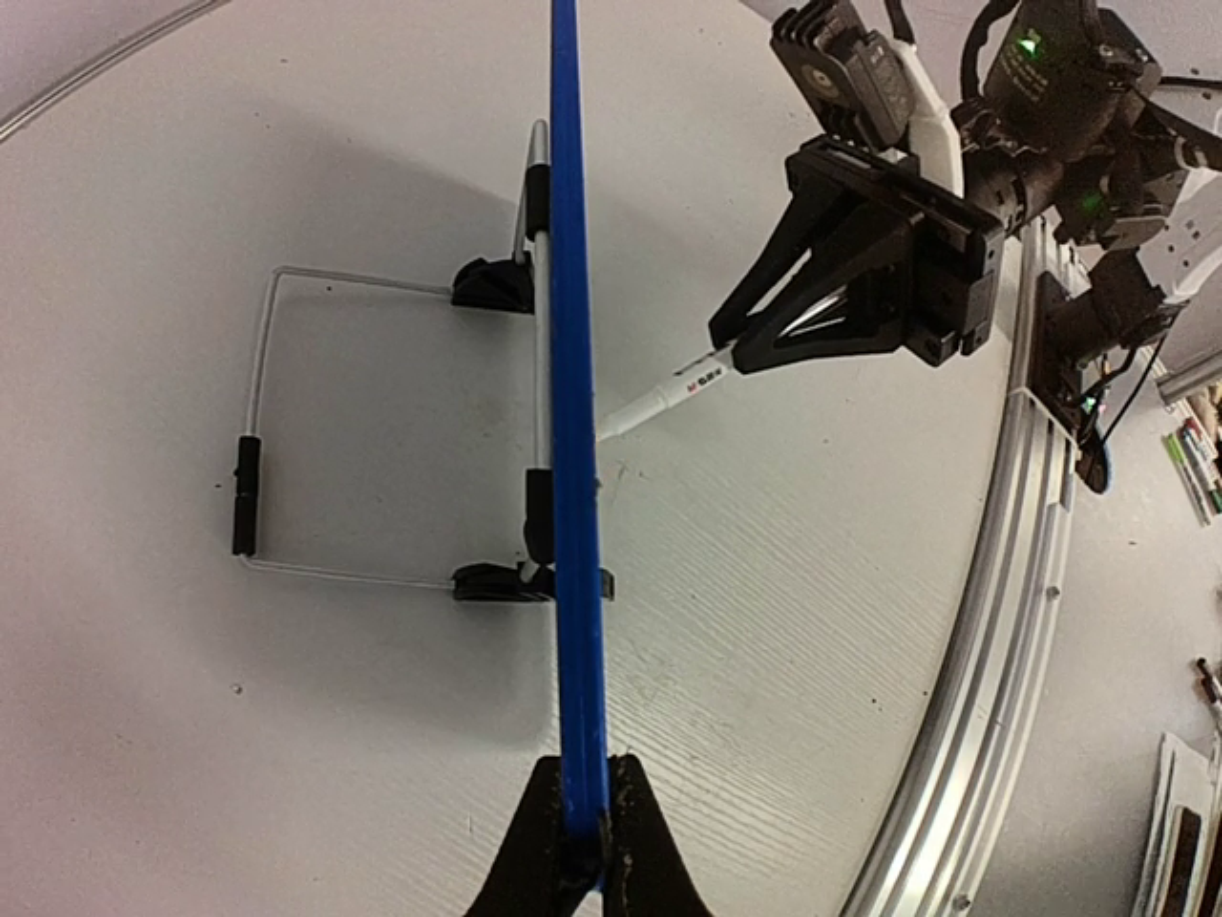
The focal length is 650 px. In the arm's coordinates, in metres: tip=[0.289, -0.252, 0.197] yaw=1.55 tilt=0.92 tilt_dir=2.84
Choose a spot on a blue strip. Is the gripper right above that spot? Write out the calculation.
Blue strip: pixel (579, 581)
Spot straight below the gripper: (446, 738)
Offset right in the image ≈ -0.011 m, after correcting for the viewing angle (in raw pixels, the point is right of the landing spot)
Offset up in the image ≈ 0.026 m
Image right, in the arm's axes = (cos(yaw), sin(yaw)) = (cos(1.55), sin(1.55)) = (0.021, 1.000)
Image up, in the arm's axes = (-sin(yaw), cos(yaw)) = (-1.000, 0.021)
Move = offset right × image right + offset up × image up = -0.011 × (0.021, 1.000) + 0.026 × (-1.000, 0.021) = (-0.026, -0.010) m
Target = tip + move = (0.289, -0.252) + (-0.026, -0.010) = (0.263, -0.262) m
Distance to move = √((-0.026)² + (-0.010)²) = 0.028 m
Lined up (within 0.02 m)? 0.028 ≥ 0.02, so no
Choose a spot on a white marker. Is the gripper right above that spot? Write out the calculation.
White marker: pixel (711, 367)
Spot straight below the gripper: (446, 738)
Offset right in the image ≈ 0.073 m
Offset up in the image ≈ 0.134 m
Image right, in the arm's axes = (cos(yaw), sin(yaw)) = (cos(1.55), sin(1.55)) = (0.021, 1.000)
Image up, in the arm's axes = (-sin(yaw), cos(yaw)) = (-1.000, 0.021)
Move = offset right × image right + offset up × image up = 0.073 × (0.021, 1.000) + 0.134 × (-1.000, 0.021) = (-0.132, 0.076) m
Target = tip + move = (0.289, -0.252) + (-0.132, 0.076) = (0.157, -0.176) m
Distance to move = √((-0.132)² + 0.076²) = 0.152 m
Lined up (within 0.02 m)? 0.152 ≥ 0.02, so no
